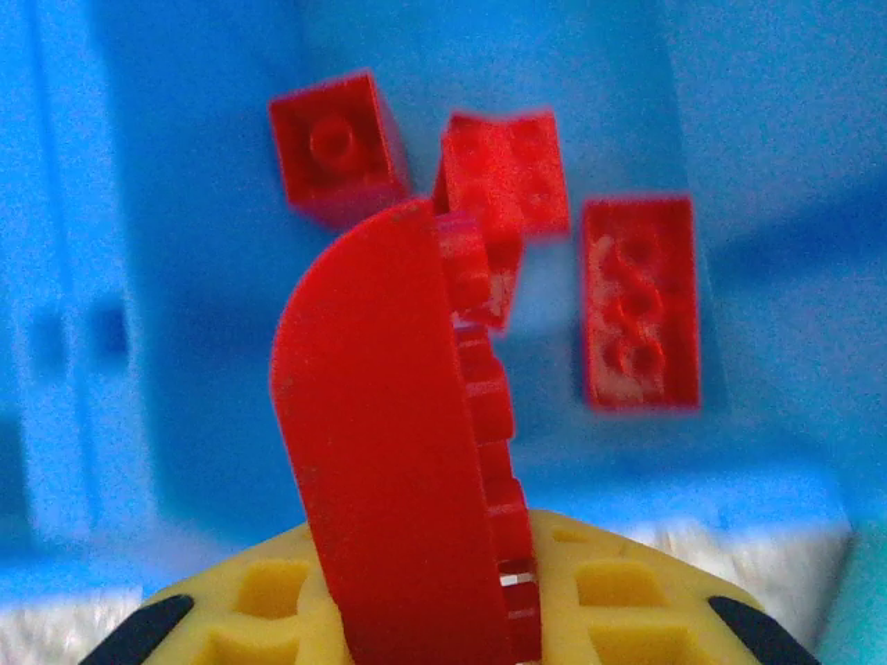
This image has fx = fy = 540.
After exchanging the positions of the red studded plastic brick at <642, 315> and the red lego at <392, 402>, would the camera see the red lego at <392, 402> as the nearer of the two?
no
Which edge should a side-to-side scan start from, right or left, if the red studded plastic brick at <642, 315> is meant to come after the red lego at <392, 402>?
left
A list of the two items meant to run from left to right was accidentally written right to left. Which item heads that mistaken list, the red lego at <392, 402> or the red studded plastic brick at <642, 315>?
the red studded plastic brick
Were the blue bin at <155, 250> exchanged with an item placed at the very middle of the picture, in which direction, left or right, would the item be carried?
left
